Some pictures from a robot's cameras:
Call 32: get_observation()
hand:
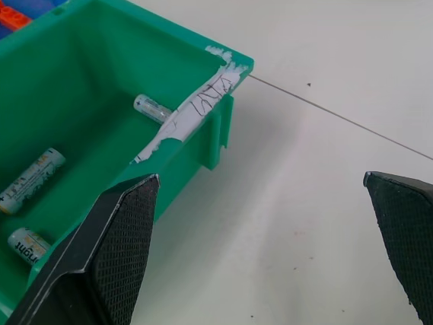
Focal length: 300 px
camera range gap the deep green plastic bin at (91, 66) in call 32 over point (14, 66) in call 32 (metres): 0.047
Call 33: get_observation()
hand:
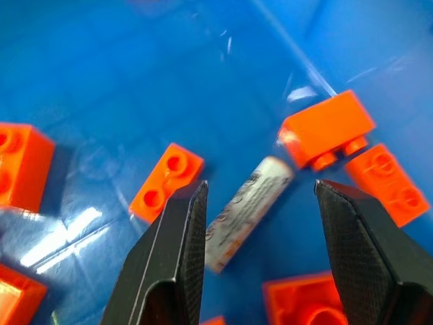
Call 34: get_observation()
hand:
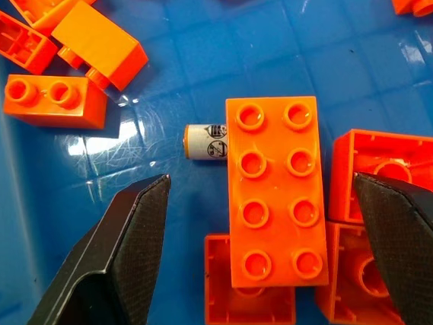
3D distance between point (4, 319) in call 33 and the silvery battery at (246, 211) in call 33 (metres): 0.096
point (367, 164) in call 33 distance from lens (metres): 0.130
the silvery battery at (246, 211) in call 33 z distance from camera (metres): 0.123
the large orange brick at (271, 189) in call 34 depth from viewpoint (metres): 0.094
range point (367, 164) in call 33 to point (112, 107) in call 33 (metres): 0.126
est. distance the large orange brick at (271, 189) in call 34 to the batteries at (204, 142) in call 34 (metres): 0.033
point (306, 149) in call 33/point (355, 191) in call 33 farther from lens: point (306, 149) in call 33
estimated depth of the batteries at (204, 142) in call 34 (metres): 0.113
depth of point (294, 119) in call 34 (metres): 0.099
